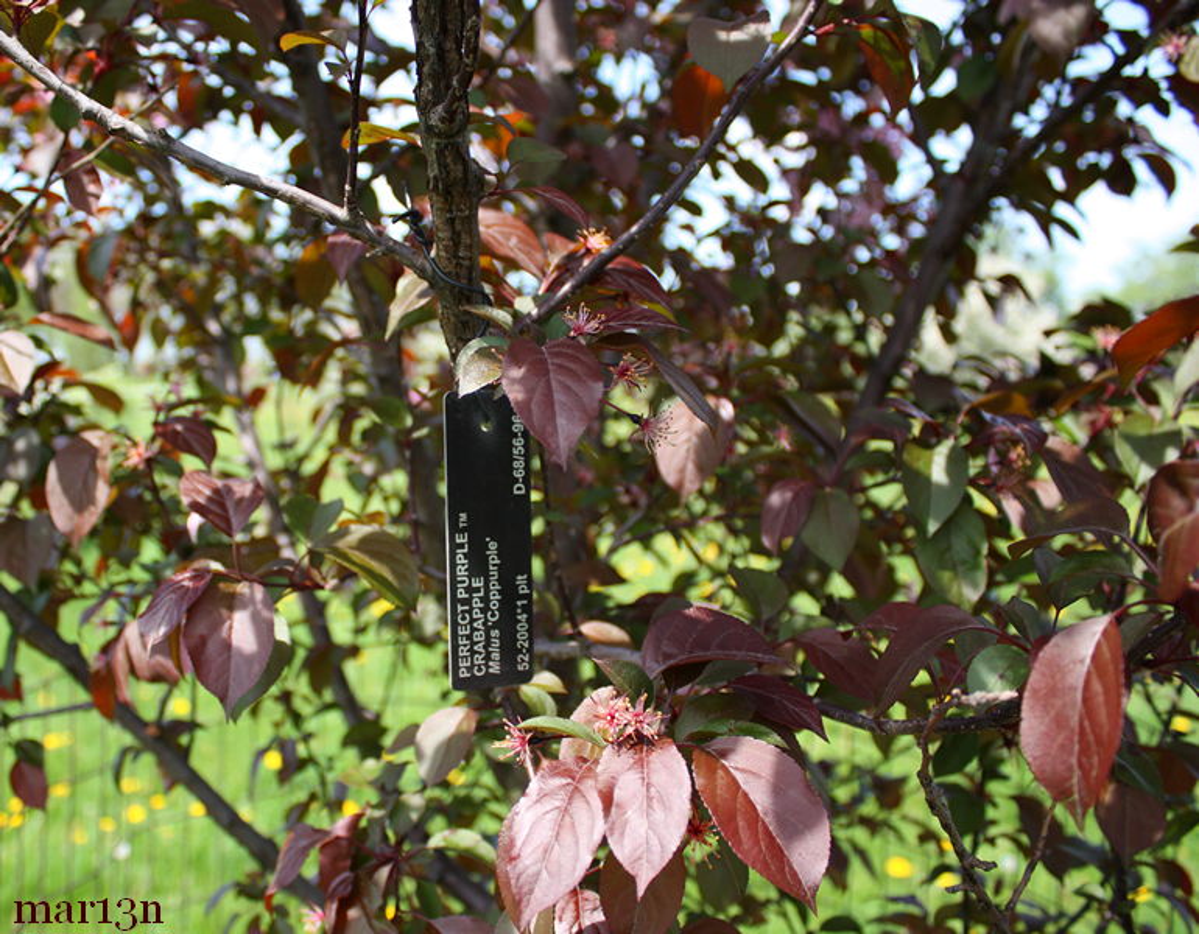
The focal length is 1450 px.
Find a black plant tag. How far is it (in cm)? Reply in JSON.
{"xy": [486, 542], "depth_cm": 48.6}
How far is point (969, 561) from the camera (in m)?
0.571
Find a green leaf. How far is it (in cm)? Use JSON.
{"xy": [376, 561], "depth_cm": 52.0}
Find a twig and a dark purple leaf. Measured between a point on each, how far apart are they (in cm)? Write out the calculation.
Twig: at (953, 830), depth ≈ 43.9 cm
Dark purple leaf: at (766, 811), depth ≈ 40.7 cm
Offset across the image ≈ 6.2 cm
Depth offset = 43.9 - 40.7 = 3.2 cm
Straight-line distance = √(offset across the image² + depth offset²) = √(6.2² + 3.2²) = 7.0 cm
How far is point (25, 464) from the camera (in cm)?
65.4
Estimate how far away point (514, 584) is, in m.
0.493
